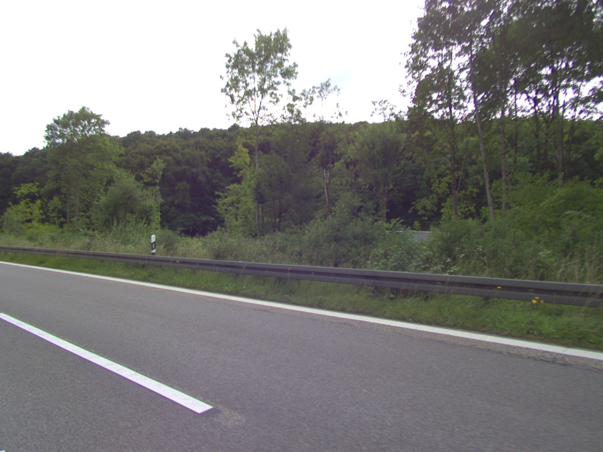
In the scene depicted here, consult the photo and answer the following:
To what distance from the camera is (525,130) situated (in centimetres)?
2116

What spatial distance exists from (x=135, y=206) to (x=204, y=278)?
3626cm

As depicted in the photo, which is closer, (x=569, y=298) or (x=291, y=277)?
(x=569, y=298)

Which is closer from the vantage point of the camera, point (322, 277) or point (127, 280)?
point (322, 277)

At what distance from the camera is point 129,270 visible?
13446 millimetres

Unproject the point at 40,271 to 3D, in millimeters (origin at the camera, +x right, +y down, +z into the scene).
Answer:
(-10414, 1771, 14794)

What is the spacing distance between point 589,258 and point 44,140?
59.9 m

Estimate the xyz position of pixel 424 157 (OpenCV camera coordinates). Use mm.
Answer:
(12643, -6931, 41360)

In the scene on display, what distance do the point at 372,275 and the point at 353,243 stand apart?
127 inches

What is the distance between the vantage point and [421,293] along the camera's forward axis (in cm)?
743

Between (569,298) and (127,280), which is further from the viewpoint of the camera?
(127,280)

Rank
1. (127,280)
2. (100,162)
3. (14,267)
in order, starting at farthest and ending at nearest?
1. (100,162)
2. (14,267)
3. (127,280)

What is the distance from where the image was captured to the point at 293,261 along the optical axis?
32.8 ft

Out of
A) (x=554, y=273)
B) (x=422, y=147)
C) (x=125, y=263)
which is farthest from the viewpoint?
(x=422, y=147)

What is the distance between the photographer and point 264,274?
9.14 metres

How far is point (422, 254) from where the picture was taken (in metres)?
8.39

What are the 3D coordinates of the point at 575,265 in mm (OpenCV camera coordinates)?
(5133, 728, 7691)

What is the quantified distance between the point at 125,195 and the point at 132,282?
3288 cm

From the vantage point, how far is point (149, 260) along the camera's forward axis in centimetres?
1226

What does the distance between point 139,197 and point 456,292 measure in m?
38.7

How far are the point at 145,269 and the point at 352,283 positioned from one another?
850cm

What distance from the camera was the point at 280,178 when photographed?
92.7 feet

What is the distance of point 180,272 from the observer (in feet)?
39.0
